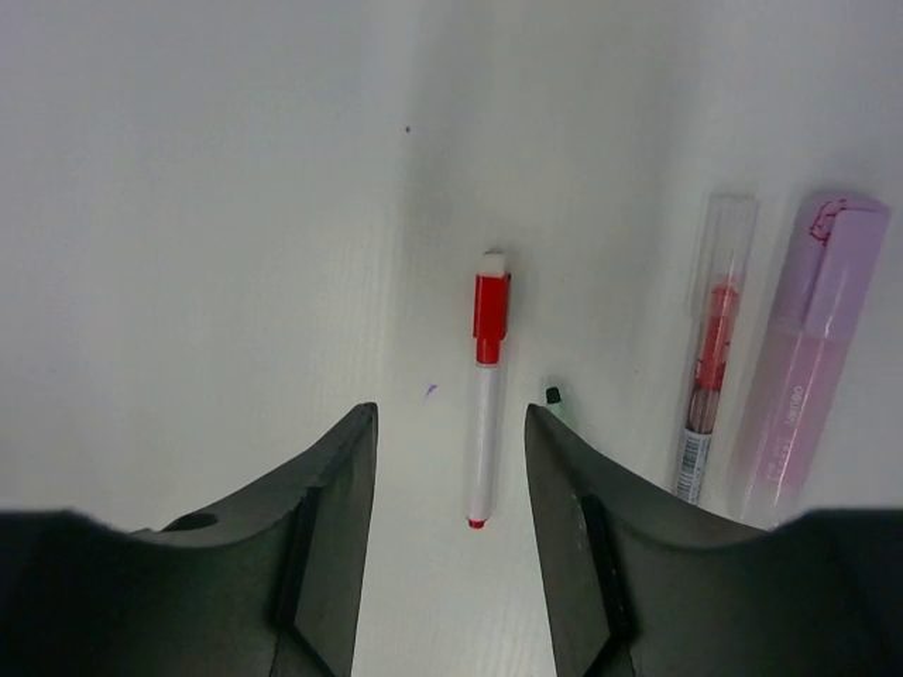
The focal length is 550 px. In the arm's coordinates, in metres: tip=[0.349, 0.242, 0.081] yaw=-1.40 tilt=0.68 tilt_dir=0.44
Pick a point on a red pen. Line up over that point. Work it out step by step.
Red pen: pixel (486, 409)
Spot straight below the gripper: (487, 362)
Gap right in the image: about -0.001 m
Gap up in the image: about -0.020 m
Image right, in the arm's axes = (cos(yaw), sin(yaw)) = (cos(-1.40), sin(-1.40)) = (0.170, -0.985)
Image up, in the arm's axes = (-sin(yaw), cos(yaw)) = (0.985, 0.170)
Move = gap right * image right + gap up * image up = -0.001 * (0.170, -0.985) + (-0.020) * (0.985, 0.170) = (-0.020, -0.002) m
New position = tip + move = (0.349, 0.242) + (-0.020, -0.002) = (0.329, 0.240) m
Length of the move = sqrt((-0.020)^2 + (-0.002)^2) = 0.02010 m
Already lined up (within 0.02 m)? 0.02010 >= 0.02, so no
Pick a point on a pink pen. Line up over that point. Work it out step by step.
Pink pen: pixel (807, 353)
Spot straight below the gripper: (487, 362)
Gap right in the image: about 0.107 m
Gap up in the image: about 0.009 m
Image right, in the arm's axes = (cos(yaw), sin(yaw)) = (cos(-1.40), sin(-1.40)) = (0.170, -0.985)
Image up, in the arm's axes = (-sin(yaw), cos(yaw)) = (0.985, 0.170)
Move = gap right * image right + gap up * image up = 0.107 * (0.170, -0.985) + 0.009 * (0.985, 0.170) = (0.027, -0.104) m
New position = tip + move = (0.349, 0.242) + (0.027, -0.104) = (0.376, 0.138) m
Length of the move = sqrt(0.027^2 + (-0.104)^2) = 0.107 m
Already lined up (within 0.02 m)? 0.107 >= 0.02, so no
